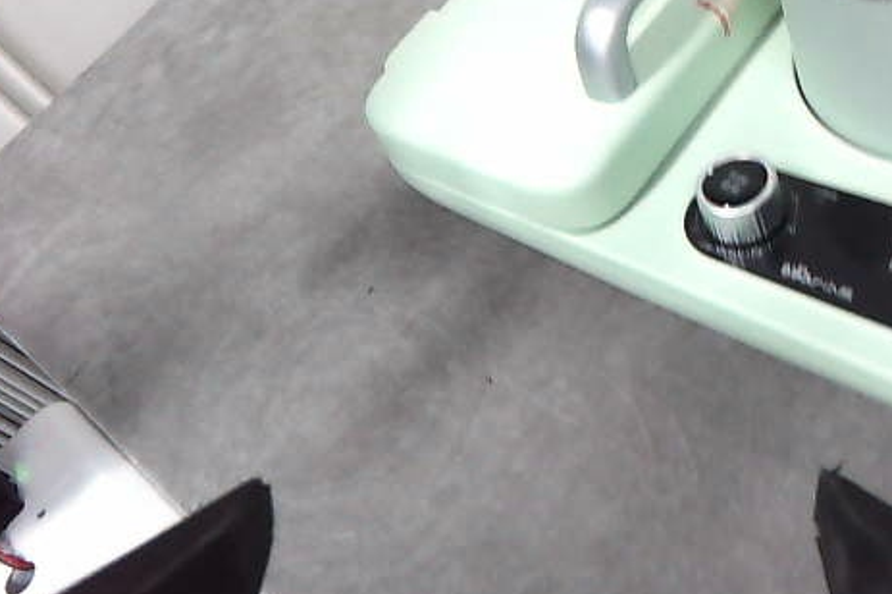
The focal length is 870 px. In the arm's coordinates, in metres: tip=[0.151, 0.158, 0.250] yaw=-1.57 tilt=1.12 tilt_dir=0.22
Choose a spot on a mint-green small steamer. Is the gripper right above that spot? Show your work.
Mint-green small steamer: pixel (559, 105)
Going straight down, the gripper lands: below the picture
Error right in the picture ≈ -0.047 m
Error up in the picture ≈ 0.264 m
Picture right, in the arm's axes = (cos(yaw), sin(yaw)) = (cos(-1.57), sin(-1.57)) = (0.001, -1.000)
Picture up, in the arm's axes = (-sin(yaw), cos(yaw)) = (1.000, 0.001)
Move = error right × picture right + error up × picture up = -0.047 × (0.001, -1.000) + 0.264 × (1.000, 0.001) = (0.264, 0.047) m
Target = tip + move = (0.151, 0.158) + (0.264, 0.047) = (0.415, 0.205) m
Distance to move = √(0.264² + 0.047²) = 0.268 m
Lined up (within 0.02 m)? 0.268 ≥ 0.02, so no
